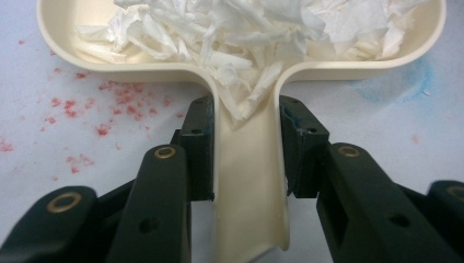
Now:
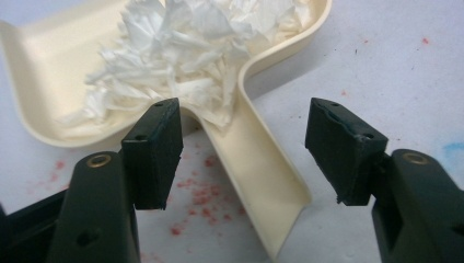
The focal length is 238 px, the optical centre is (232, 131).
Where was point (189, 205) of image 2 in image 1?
[114, 106]
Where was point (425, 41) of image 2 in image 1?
out of view
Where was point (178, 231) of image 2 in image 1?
[106, 132]
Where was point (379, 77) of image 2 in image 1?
out of view
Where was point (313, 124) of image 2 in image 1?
on the gripper
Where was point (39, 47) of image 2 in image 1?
out of view
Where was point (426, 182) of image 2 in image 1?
on the gripper
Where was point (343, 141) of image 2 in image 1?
on the gripper
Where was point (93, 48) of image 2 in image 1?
out of view
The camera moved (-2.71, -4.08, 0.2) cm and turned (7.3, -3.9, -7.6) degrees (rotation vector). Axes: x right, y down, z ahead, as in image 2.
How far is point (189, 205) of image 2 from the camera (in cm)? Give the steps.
Same point in image 1: (114, 106)
Lens distortion: small
Corrected for the turn = (114, 106) rotated by (-7.3, 3.9, 7.6) degrees = (137, 123)
Disparity in y = 123 - 205 = -82 px
Pixels from centre = 123 - 131 = -8 px
Depth = (focal length · move down - pixels from centre · move ahead) / disparity = (238 · (-4.08) - (-8) · 0.2) / (-82) = (-971.04 - (-1.6)) / (-82) = -969.44 / (-82) = 11.8 cm
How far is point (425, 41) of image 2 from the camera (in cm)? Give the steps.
Same point in image 1: out of view, so can't triangulate
Estimated depth ≈ 14.0 cm
